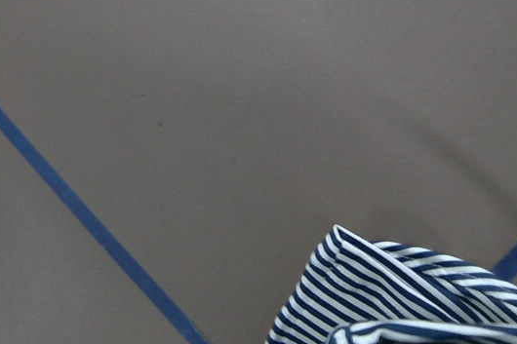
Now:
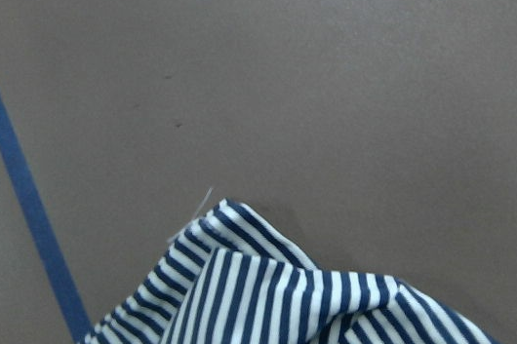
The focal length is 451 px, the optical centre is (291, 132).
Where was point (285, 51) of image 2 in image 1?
[214, 50]
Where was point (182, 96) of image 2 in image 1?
[157, 104]
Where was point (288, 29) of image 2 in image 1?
[211, 35]
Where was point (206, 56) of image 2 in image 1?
[163, 71]
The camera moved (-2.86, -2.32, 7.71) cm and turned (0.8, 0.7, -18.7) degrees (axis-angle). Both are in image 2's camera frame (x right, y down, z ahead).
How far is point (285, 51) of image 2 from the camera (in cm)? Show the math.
Same point in image 1: (214, 50)
Lens distortion: small
Corrected for the turn = (214, 50) rotated by (-0.8, -0.7, 18.7) degrees = (238, 35)
Disparity in x = 238 - 285 = -47 px
Pixels from centre = 238 - 291 = -53 px
Depth = (focal length * move right - pixels from centre * move ahead) / disparity = (451 * (-2.86) - (-53) * 7.71) / (-47) = (-1289.86 - (-408.63)) / (-47) = -881.23 / (-47) = 18.7 cm
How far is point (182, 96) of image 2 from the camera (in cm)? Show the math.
Same point in image 1: (157, 104)
Lens distortion: small
Corrected for the turn = (157, 104) rotated by (-0.8, -0.7, 18.7) degrees = (166, 68)
Disparity in y = 68 - 96 = -28 px
Pixels from centre = 68 - 132 = -64 px
Depth = (focal length * move down - pixels from centre * move ahead) / disparity = (451 * (-2.32) - (-64) * 7.71) / (-28) = (-1046.32 - (-493.44)) / (-28) = -552.88 / (-28) = 19.7 cm
